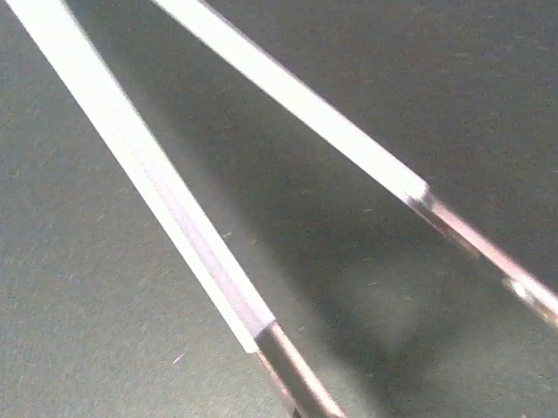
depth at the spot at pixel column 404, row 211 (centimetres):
11.5
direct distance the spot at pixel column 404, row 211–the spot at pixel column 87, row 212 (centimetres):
8.7
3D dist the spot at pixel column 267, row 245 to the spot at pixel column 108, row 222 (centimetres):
4.6
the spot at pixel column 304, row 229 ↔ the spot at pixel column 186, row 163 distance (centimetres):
3.6
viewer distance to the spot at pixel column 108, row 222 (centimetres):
13.3
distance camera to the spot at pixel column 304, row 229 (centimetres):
12.1
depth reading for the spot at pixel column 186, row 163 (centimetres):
12.6
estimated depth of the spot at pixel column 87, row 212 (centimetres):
13.4
